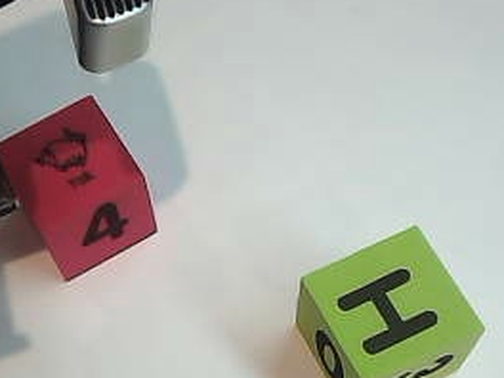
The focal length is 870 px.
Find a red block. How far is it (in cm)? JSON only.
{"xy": [75, 178], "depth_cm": 36.6}
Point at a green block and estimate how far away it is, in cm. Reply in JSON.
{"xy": [388, 323], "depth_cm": 33.0}
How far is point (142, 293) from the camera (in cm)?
39.9
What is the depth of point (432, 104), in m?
0.42
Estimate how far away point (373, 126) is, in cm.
42.0
